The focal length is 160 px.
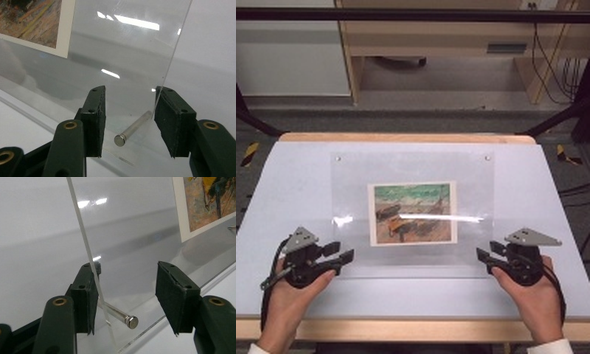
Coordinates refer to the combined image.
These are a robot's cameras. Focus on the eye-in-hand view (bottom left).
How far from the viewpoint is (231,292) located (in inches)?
8.22

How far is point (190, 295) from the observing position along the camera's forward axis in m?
0.07

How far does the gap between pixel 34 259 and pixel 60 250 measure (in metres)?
0.03

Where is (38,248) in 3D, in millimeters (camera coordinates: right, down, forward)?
(-86, -18, 169)

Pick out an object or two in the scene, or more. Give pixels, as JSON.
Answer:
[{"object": "short silver metal standoff pin", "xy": [122, 314]}]

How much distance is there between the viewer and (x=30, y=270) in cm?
15.1

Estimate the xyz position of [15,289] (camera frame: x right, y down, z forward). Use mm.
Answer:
(-91, 21, 136)

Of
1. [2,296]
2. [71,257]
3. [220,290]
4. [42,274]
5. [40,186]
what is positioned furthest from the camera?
[40,186]

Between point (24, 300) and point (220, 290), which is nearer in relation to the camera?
point (24, 300)

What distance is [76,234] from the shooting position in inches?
7.80

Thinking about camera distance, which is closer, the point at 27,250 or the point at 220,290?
the point at 27,250

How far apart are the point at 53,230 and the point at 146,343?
160mm

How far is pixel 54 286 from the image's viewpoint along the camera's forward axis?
0.484 ft

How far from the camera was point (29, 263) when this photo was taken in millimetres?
155

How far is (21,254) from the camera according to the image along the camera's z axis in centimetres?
15.9

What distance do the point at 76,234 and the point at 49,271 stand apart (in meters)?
0.06

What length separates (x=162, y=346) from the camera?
0.14m

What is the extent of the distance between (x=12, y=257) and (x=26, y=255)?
1.2cm
